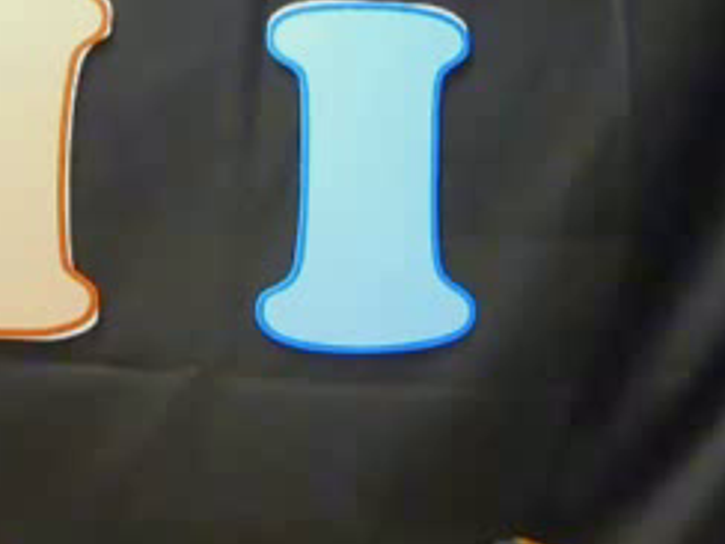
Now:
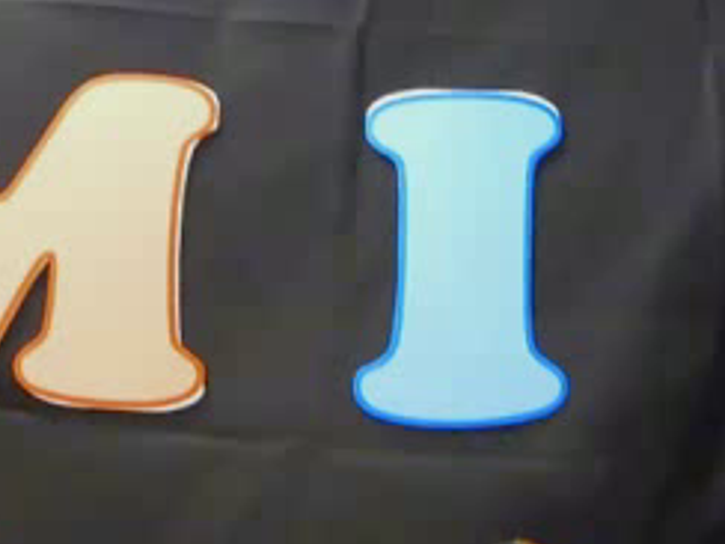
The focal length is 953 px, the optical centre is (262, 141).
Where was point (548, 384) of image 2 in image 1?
[455, 310]
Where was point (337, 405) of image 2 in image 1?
[238, 332]
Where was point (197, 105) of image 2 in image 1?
[89, 10]
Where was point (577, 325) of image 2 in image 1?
[485, 249]
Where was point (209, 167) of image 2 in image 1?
[100, 77]
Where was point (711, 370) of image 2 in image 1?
[616, 295]
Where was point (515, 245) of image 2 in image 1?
[421, 164]
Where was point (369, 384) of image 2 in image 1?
[272, 310]
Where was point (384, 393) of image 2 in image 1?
[287, 319]
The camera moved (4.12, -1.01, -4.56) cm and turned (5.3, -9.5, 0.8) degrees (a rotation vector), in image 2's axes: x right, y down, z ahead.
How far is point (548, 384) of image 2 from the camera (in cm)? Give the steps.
Match in image 1: (455, 310)
Lens distortion: too large to triangulate
Depth ≈ 74.9 cm
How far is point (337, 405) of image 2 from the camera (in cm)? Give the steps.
Match in image 1: (238, 332)
Lens distortion: too large to triangulate
Depth ≈ 75.1 cm
